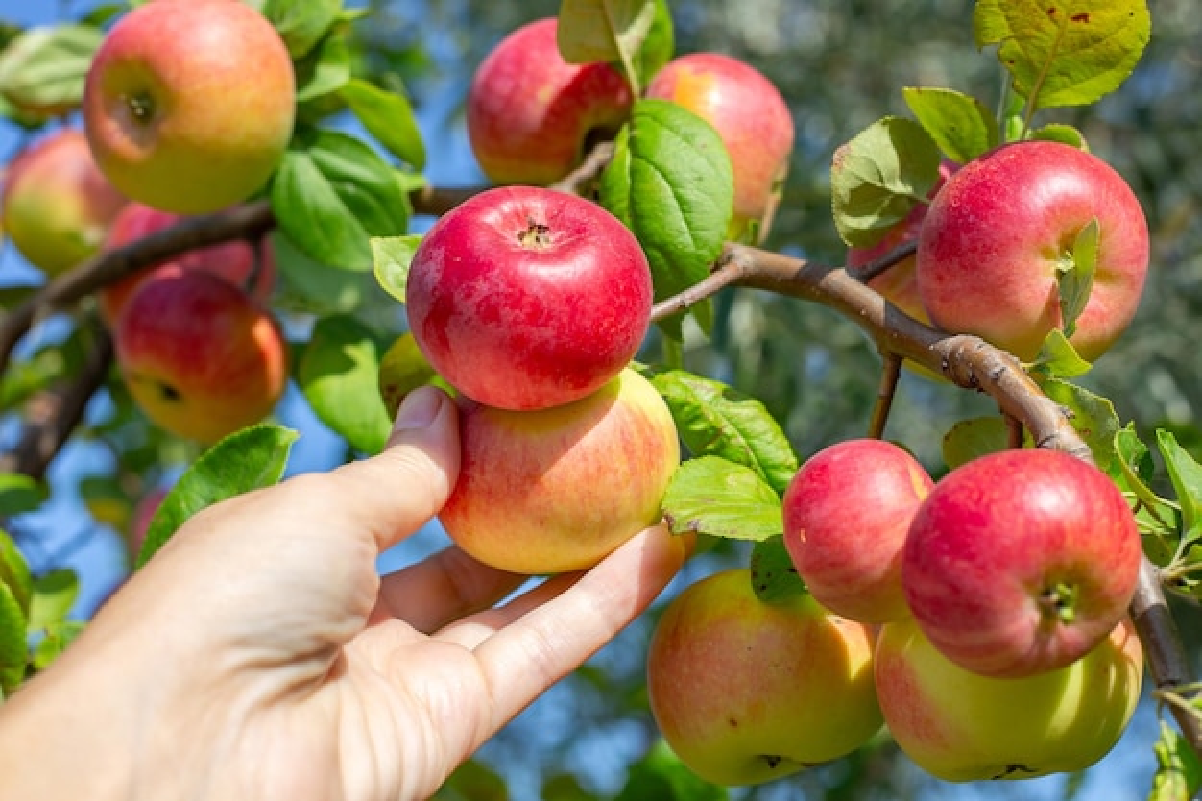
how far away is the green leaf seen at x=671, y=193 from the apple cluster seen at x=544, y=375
0.098m
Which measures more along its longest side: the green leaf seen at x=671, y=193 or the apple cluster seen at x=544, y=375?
The apple cluster
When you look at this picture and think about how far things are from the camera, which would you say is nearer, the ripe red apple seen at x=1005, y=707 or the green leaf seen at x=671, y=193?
The ripe red apple
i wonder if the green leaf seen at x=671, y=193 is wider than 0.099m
No
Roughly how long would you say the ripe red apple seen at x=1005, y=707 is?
0.066m
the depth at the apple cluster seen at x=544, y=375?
0.572m
